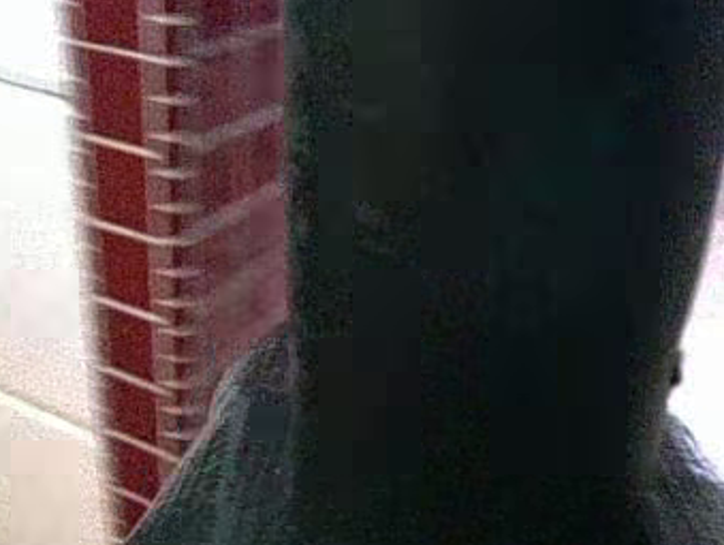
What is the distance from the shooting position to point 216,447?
6.8 centimetres

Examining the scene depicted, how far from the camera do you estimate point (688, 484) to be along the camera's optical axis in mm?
65

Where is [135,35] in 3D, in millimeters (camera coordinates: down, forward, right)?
(-102, 374, -98)

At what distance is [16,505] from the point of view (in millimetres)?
617

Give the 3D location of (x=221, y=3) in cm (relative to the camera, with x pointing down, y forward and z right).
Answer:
(-11.9, 38.5, -6.3)

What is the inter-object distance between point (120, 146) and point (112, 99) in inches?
0.87

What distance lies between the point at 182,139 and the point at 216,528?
34.9cm

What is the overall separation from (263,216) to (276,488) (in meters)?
0.421

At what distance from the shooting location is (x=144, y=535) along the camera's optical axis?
0.214 ft

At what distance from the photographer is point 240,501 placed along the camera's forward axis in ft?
0.205

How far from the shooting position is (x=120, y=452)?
1.677ft

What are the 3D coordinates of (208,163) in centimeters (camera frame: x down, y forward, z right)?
(-5.2, 41.5, -7.4)

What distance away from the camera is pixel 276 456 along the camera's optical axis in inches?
2.55

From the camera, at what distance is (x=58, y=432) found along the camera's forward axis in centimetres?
54.3

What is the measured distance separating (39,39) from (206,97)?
0.289 feet

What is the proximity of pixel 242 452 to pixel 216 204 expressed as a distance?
37.4 cm

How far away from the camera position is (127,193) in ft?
1.366
